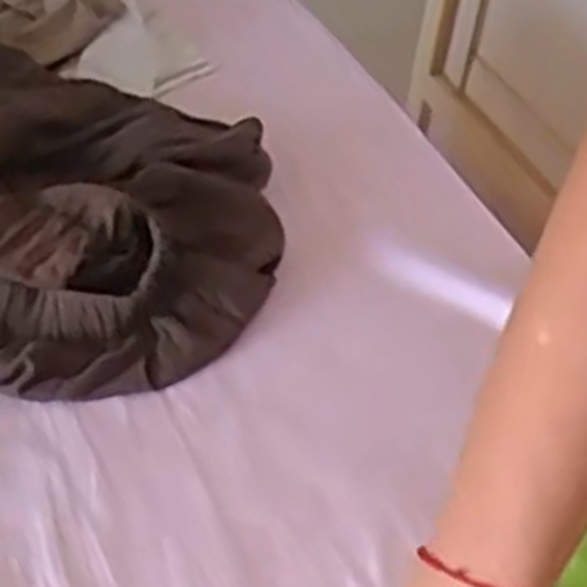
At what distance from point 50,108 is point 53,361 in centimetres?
21.4

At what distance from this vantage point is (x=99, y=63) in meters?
0.815

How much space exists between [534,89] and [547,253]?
1.175 metres

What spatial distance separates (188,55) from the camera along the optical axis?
2.896 ft

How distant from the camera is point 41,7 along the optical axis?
83.3cm

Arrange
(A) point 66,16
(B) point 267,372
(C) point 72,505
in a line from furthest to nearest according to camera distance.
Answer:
(A) point 66,16
(B) point 267,372
(C) point 72,505

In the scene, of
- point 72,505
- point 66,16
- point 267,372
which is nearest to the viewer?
point 72,505

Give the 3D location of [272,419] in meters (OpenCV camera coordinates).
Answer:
(-0.012, 0.073, 0.629)

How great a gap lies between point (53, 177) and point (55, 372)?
16.3 cm

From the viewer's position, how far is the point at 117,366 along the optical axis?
24.75 inches

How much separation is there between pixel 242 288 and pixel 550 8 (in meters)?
0.903

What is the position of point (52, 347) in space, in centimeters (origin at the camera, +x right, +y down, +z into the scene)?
(-13.8, 3.1, 61.6)

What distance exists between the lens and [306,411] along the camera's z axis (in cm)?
63.4

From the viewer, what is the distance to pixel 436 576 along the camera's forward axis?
37.3 centimetres

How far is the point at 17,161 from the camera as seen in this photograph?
0.707 m

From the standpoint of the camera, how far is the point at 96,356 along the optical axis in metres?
0.624

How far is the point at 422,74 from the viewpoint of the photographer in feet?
5.081

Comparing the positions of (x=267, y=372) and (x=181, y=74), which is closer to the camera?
(x=267, y=372)

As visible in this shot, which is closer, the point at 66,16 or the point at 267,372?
the point at 267,372

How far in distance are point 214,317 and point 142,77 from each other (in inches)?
10.11

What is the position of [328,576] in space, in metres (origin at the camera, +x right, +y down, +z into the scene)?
(0.018, 0.148, 0.555)

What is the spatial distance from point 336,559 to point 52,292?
22.8 centimetres
